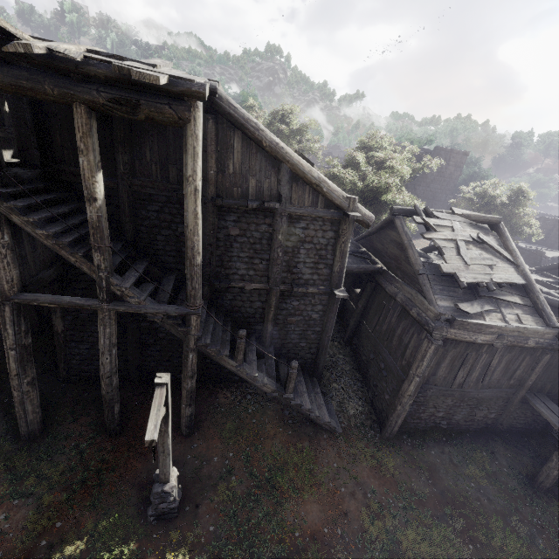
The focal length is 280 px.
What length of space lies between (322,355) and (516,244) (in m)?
24.5

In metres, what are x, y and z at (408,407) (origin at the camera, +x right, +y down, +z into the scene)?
(4.86, 4.83, 10.55)

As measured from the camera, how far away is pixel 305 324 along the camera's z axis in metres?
11.4

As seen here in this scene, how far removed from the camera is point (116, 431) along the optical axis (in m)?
9.41

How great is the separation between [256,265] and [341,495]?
26.7 ft

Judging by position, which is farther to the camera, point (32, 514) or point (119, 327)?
point (119, 327)

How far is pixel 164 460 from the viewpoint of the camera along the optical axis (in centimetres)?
707

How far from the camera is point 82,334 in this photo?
404 inches

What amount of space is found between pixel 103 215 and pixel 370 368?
12.0m

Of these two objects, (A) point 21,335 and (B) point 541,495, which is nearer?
(A) point 21,335

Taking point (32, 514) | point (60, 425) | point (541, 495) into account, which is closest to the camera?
point (32, 514)

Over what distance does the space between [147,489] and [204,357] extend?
441 cm

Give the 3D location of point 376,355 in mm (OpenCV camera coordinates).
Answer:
(4426, 3474, 12703)

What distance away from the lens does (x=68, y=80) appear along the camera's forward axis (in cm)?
564

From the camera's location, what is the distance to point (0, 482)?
7781mm

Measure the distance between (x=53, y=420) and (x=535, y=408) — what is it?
17.7 m

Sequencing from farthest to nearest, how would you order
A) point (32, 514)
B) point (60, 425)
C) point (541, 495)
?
1. point (541, 495)
2. point (60, 425)
3. point (32, 514)

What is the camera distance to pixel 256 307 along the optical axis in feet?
35.4

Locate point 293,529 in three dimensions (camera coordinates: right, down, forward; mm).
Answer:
(386, 7131, 7965)

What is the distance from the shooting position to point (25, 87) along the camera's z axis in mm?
5555

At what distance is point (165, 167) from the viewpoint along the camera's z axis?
8.48 metres

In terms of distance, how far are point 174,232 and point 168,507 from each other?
7.97 meters

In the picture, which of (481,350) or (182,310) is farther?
(481,350)
